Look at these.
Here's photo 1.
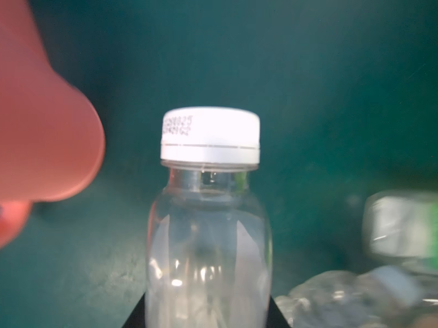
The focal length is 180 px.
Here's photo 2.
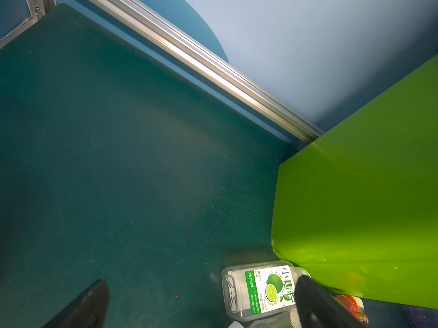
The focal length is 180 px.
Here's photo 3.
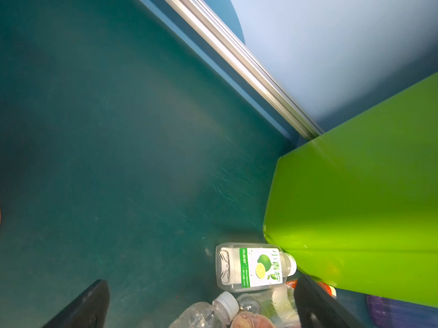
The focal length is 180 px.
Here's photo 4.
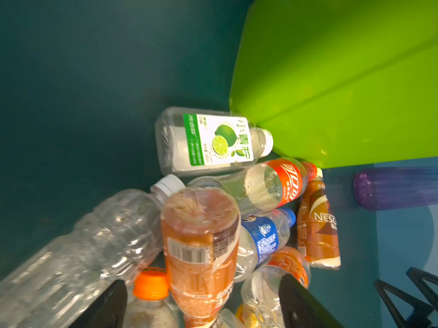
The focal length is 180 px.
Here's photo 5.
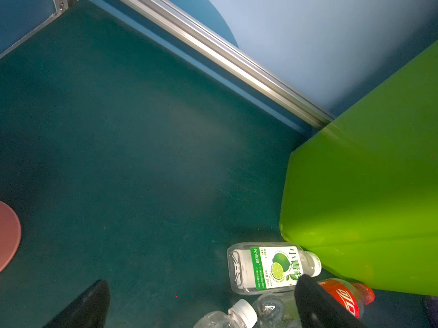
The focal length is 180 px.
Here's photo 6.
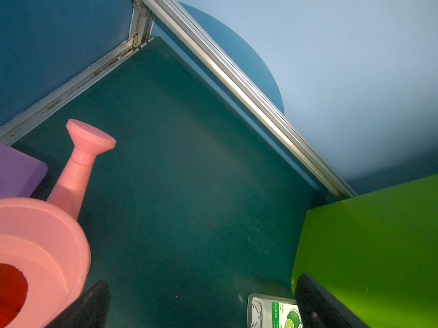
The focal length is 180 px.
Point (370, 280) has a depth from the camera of 30 centimetres.
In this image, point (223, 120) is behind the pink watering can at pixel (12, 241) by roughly 32 centimetres.
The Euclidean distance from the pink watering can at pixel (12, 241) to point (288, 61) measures 44 centimetres.
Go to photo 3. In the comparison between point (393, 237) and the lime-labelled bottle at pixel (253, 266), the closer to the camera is point (393, 237).
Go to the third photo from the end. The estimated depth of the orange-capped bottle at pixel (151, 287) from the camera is 14 centimetres.
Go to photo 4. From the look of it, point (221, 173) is 22 centimetres from the camera.
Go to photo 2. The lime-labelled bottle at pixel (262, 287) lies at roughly 26 centimetres from the camera.
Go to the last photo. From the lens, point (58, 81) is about 28 centimetres away.
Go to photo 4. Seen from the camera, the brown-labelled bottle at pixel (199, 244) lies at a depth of 11 centimetres.
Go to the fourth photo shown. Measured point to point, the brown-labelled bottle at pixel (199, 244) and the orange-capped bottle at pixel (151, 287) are 7 centimetres apart.
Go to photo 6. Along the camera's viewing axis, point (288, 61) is 38 centimetres out.
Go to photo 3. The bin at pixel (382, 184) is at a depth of 26 centimetres.
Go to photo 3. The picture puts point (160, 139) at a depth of 30 centimetres.
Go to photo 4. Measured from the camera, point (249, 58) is 27 centimetres away.
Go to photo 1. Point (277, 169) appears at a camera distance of 19 centimetres.
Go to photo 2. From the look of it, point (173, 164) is 31 centimetres from the camera.
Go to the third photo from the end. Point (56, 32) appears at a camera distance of 16 centimetres.
